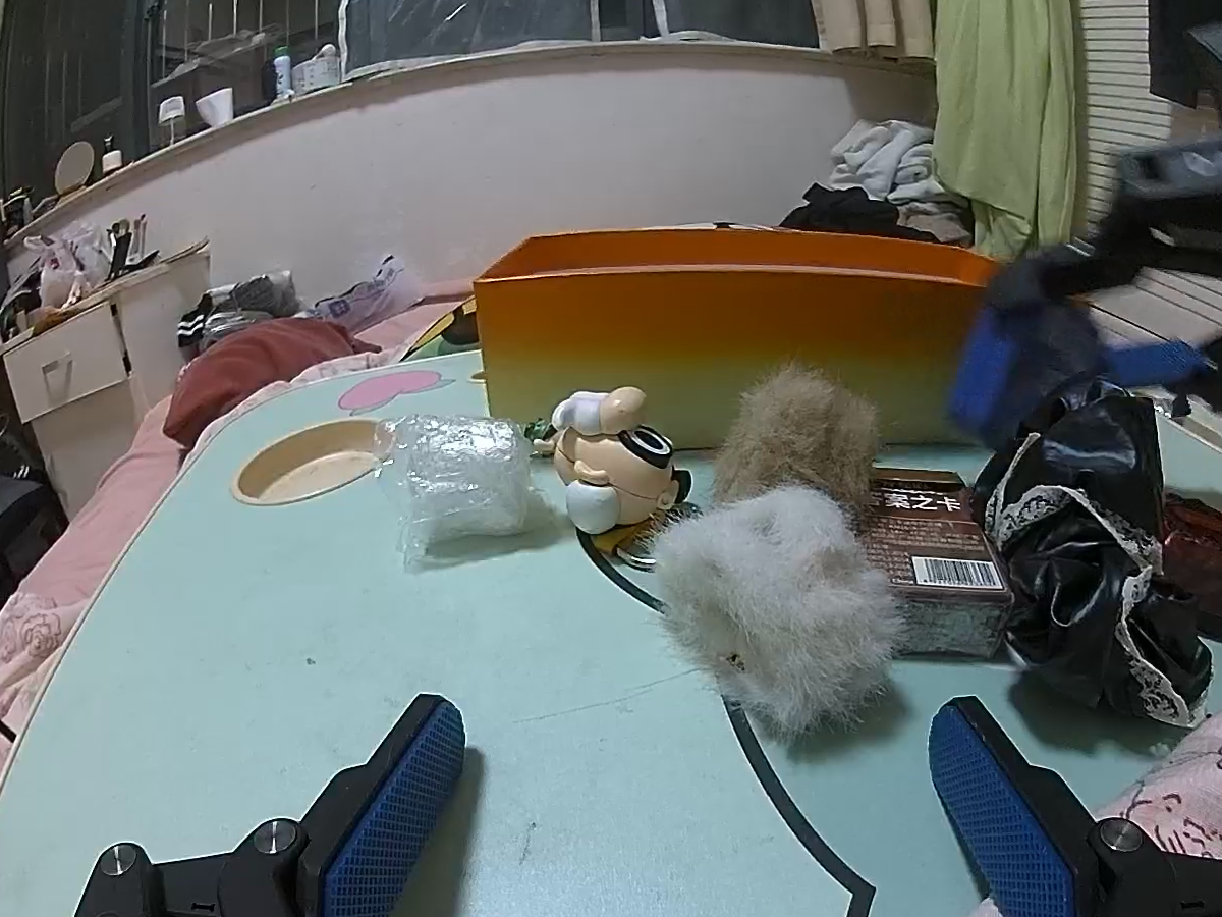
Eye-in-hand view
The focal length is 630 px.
Tell me the move, in the camera's own directions (left/right, up/down, forward/back), that brings the white fluffy ball located at (779, 605) to where the orange box located at (737, 329) is.
[A] left: 0.1 centimeters / down: 8.0 centimeters / forward: 8.7 centimeters [B] left: 0.1 centimeters / up: 8.0 centimeters / forward: 8.7 centimeters
Answer: [B]
Does the white fluffy ball located at (779, 605) span more than 6 centimeters in width?
[A] No [B] Yes
Answer: [A]
Take the dark card box located at (941, 553) as the reference point: in the frame, is the orange box located at (737, 329) up or down from it?
[A] down [B] up
Answer: [B]
Find the dark card box located at (941, 553) in the image. Is the orange box located at (737, 329) to the right or left of it?
[A] right [B] left
Answer: [B]
